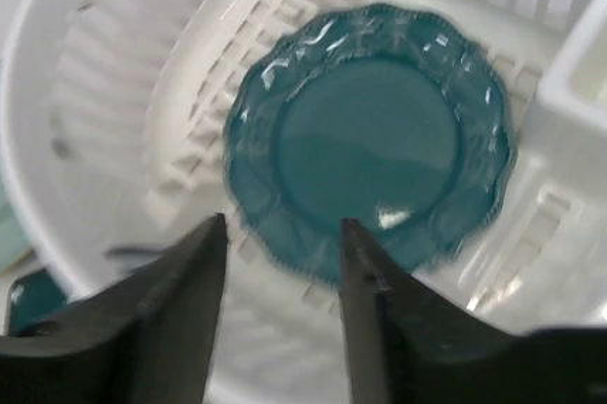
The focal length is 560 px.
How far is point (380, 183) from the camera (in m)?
0.387
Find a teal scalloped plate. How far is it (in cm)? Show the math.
Pixel: (372, 116)
Edge pixels: (225, 170), (507, 114)
Apparent size = √((507 - 225)² + (170 - 114)²) = 288 px
Actual size ≈ 19.9 cm
Depth = focal length × actual size / apparent size = 560 × 19.9 / 288 = 38.7 cm
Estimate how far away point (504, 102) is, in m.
0.360
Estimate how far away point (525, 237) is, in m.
0.369
